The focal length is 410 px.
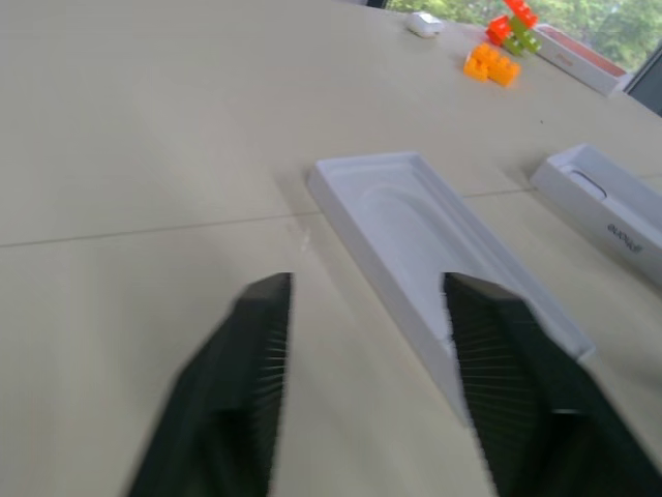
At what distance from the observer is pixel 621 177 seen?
1.264 ft

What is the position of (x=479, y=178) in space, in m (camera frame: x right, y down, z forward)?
(0.122, -0.059, 0.332)

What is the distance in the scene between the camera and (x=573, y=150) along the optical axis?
38.8 centimetres

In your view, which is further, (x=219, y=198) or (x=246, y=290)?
(x=219, y=198)

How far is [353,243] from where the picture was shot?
0.746 ft

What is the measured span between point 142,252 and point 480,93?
1.405 ft

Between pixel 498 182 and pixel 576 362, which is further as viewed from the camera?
pixel 498 182

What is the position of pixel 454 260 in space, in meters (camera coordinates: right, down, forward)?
(0.077, 0.006, 0.254)

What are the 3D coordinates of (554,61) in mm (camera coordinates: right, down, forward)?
(359, -303, 643)

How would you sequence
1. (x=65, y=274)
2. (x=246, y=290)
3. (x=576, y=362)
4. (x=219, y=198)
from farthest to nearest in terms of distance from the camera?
1. (x=219, y=198)
2. (x=65, y=274)
3. (x=246, y=290)
4. (x=576, y=362)

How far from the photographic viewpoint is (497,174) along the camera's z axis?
347 millimetres

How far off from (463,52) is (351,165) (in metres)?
0.40

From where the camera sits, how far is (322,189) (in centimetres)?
24.5

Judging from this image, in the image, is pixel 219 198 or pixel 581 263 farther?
pixel 581 263

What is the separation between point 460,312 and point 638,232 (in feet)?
1.01

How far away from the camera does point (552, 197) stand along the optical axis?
13.75 inches

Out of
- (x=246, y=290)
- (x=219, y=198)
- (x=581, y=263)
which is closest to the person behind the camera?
(x=246, y=290)

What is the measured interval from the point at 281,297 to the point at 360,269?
136mm

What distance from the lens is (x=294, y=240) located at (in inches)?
8.65

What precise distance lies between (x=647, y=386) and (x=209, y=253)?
0.822 feet

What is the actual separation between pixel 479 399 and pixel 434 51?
54.3 centimetres

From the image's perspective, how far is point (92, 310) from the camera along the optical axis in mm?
159

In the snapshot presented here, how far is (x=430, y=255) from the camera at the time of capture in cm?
25.0
